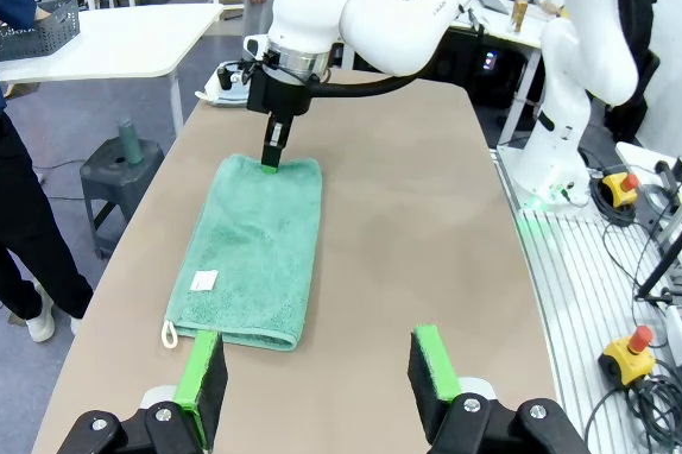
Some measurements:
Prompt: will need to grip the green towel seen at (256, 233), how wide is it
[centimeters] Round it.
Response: around 17 cm

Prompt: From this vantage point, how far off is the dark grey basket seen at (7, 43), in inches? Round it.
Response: around 40 in

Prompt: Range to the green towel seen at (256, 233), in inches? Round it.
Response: around 24 in

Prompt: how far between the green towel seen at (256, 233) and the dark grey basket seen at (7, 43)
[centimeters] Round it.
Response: around 115 cm

